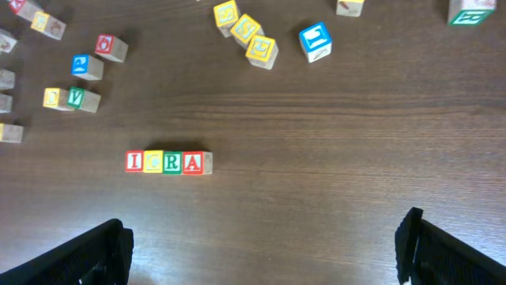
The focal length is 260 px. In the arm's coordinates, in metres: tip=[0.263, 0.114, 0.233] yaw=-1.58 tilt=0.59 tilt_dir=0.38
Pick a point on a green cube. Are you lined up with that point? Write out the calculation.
Green cube: pixel (172, 167)
Where the gripper would land: (298, 190)
Error right in the image ≈ -0.163 m
Error up in the image ≈ 0.028 m
Image right, in the arm's axes = (cos(yaw), sin(yaw)) = (cos(-1.58), sin(-1.58)) = (-0.009, -1.000)
Image up, in the arm's axes = (-sin(yaw), cos(yaw)) = (1.000, -0.009)
Move = error right × image right + error up × image up = -0.163 × (-0.009, -1.000) + 0.028 × (1.000, -0.009) = (0.029, 0.163) m
New position = tip + move = (0.263, 0.114) + (0.029, 0.163) = (0.292, 0.277) m
Length of the move = √(0.029² + 0.163²) = 0.166 m
Lined up (within 0.02 m)? 0.166 ≥ 0.02, so no
